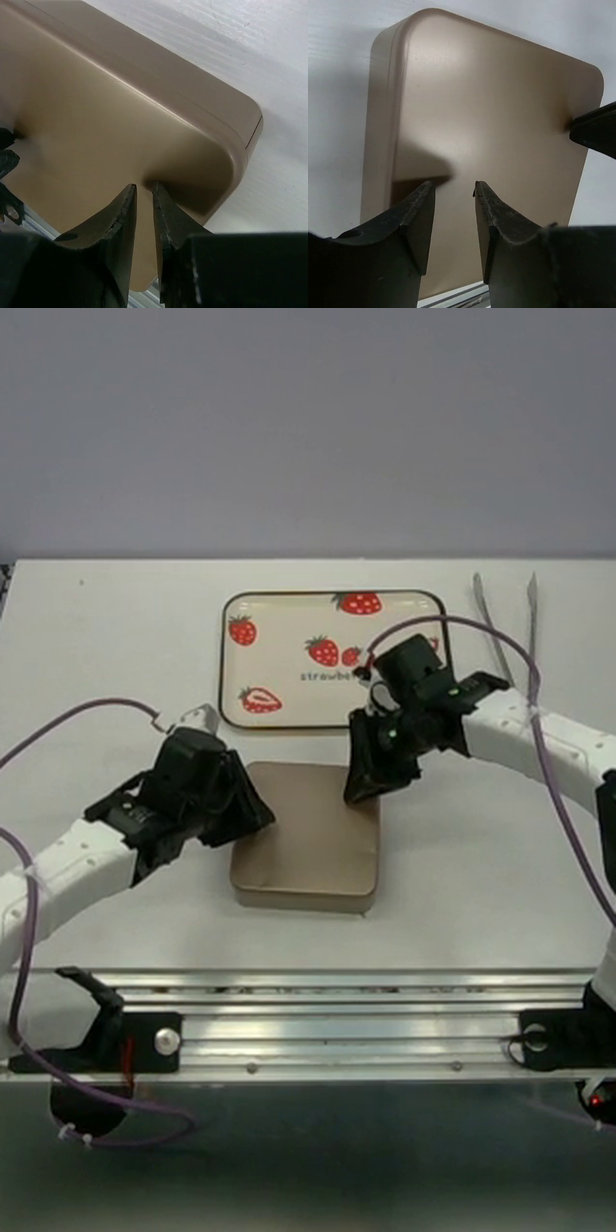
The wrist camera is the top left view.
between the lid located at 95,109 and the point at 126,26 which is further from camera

The point at 126,26

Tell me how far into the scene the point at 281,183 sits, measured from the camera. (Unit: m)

About 0.177 meters

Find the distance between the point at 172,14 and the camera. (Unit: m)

About 0.160 meters

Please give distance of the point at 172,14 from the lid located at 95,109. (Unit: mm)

About 79 millimeters

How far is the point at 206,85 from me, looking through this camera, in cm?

About 15.1 centimeters

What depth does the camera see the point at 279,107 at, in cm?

About 15.6 centimeters

